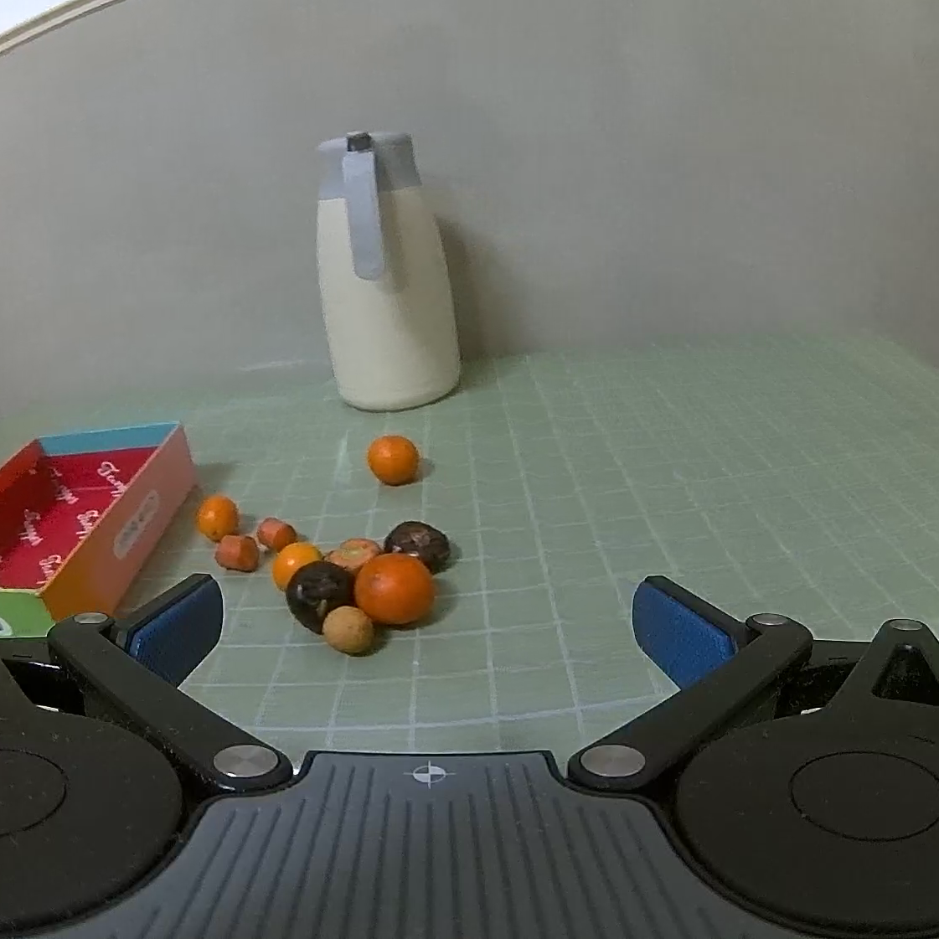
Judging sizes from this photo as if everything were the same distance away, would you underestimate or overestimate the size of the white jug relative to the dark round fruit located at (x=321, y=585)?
underestimate

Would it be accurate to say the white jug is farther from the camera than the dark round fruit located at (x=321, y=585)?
yes

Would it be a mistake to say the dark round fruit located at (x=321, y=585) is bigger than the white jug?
yes

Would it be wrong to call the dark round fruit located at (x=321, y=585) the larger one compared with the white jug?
yes

